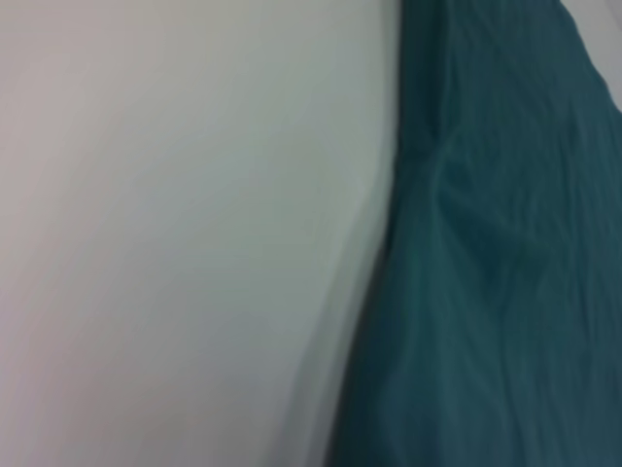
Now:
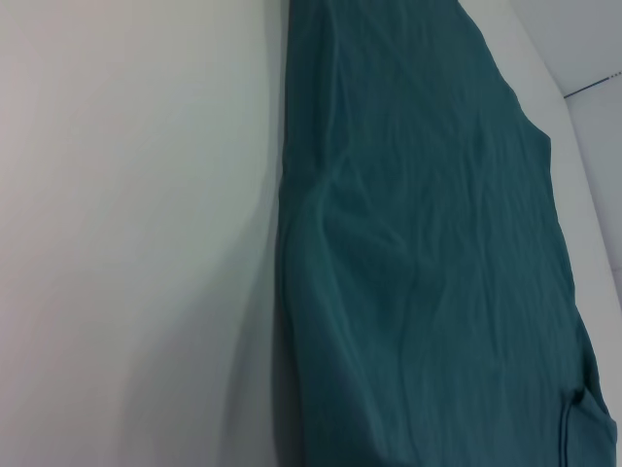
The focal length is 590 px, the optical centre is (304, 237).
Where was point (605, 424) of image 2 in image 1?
out of view
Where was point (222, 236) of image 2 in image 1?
[351, 198]
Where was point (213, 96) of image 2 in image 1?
[342, 71]
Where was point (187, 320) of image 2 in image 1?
[327, 268]
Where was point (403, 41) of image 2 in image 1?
[502, 25]
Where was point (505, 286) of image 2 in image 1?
[596, 272]
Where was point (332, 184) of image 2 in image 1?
[444, 157]
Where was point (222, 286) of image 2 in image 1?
[352, 242]
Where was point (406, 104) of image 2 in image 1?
[505, 87]
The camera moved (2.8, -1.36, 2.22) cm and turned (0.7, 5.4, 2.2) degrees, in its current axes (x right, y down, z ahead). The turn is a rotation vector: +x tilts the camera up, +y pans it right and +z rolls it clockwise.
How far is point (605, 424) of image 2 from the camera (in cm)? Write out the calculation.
Same point in image 1: out of view, so can't triangulate
Estimated depth ≈ 54.8 cm
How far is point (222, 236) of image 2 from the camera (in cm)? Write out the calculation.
Same point in image 1: (351, 198)
Lens distortion: small
Without the rotation = (351, 198) rotated by (-0.7, -5.4, -2.2) degrees = (294, 205)
Disparity in x = 294 - 222 = 72 px
Pixels from centre = 294 - 304 = -10 px
Depth = (focal length × move right - pixels from centre × move ahead) / disparity = (590 × 2.8 - (-10) × 2.22) / 72 = (1652 - (-22.2)) / 72 = 1674.2 / 72 = 23.3 cm
